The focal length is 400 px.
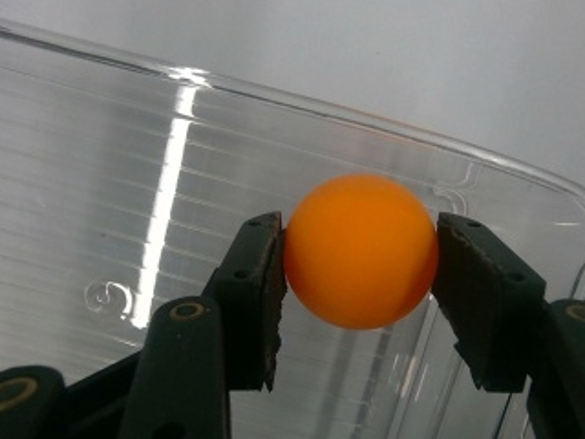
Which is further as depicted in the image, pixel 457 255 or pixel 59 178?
pixel 59 178

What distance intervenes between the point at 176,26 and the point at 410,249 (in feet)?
0.419

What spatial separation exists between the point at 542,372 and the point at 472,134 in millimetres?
110

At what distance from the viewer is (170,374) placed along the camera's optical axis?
0.052 m

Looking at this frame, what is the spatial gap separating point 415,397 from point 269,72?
0.145m

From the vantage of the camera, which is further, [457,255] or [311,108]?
[311,108]

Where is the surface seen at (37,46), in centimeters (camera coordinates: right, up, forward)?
(-9.7, 6.6, 15.9)

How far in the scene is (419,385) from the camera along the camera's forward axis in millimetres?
163

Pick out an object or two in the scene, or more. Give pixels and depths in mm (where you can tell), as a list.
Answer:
- clear box [75,183]
- orange ball [359,251]: 78 mm

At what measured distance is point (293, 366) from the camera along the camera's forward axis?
16.6cm

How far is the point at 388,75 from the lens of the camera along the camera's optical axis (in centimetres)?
14.9

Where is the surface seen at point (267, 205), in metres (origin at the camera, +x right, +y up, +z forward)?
(-0.009, 0.005, 0.158)

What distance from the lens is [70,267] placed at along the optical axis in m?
0.169

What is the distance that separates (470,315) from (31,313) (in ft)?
0.575

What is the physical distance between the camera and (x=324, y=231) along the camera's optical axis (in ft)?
0.266

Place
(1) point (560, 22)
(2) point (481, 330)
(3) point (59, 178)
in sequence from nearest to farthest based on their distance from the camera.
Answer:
(2) point (481, 330) → (1) point (560, 22) → (3) point (59, 178)

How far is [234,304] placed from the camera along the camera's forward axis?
0.068 m

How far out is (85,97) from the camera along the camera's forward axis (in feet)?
0.524
